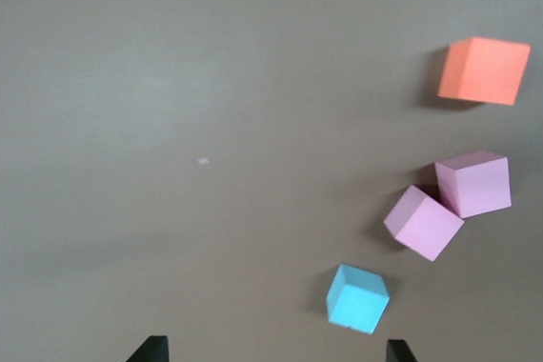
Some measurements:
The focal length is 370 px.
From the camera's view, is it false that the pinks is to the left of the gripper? Yes
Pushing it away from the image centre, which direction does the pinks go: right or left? Right
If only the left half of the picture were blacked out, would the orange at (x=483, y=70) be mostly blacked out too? No
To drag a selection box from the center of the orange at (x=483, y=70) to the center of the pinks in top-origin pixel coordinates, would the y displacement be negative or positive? Positive
